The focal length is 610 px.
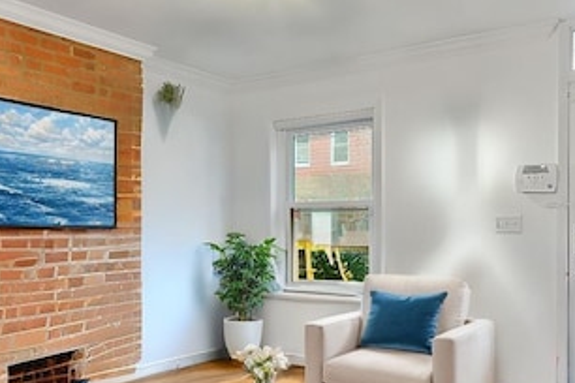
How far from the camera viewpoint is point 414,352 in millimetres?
3606

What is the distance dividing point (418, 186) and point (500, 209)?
578 millimetres

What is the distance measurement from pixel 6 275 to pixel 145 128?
5.50 ft

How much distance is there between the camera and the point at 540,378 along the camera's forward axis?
4202 mm

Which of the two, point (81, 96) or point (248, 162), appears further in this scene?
point (248, 162)

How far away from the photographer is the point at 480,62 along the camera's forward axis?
177 inches

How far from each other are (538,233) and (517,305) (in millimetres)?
487

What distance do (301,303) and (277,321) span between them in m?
0.30

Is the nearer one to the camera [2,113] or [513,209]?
[2,113]

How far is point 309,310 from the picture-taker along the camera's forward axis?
509 centimetres

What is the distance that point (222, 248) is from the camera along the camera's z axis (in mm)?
5210

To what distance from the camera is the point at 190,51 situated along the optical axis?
4627 mm

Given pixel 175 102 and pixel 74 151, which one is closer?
pixel 74 151

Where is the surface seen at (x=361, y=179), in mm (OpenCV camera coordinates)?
(570, -89, 5087)

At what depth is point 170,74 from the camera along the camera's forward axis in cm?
489

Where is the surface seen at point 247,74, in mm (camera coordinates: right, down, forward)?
(-372, -1012, 5345)

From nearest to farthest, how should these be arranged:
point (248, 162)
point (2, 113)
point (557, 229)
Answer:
point (2, 113)
point (557, 229)
point (248, 162)

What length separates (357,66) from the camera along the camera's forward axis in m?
4.95

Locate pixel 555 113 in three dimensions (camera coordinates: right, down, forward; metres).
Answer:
(1.65, -0.48, 4.23)

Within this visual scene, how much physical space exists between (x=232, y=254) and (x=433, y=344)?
7.39ft

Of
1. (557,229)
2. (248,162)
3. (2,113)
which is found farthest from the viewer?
(248,162)

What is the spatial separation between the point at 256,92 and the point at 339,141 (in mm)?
874

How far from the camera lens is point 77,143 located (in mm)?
3951
